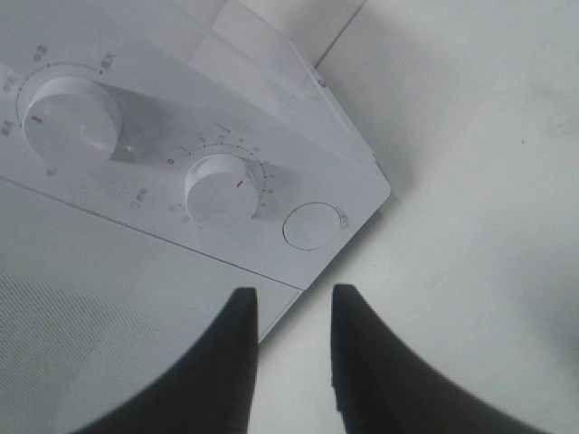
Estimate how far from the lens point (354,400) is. Roughly 9.5 cm from the viewpoint.
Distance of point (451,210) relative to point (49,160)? I get 20.0 cm.
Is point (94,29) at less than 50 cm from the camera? Yes
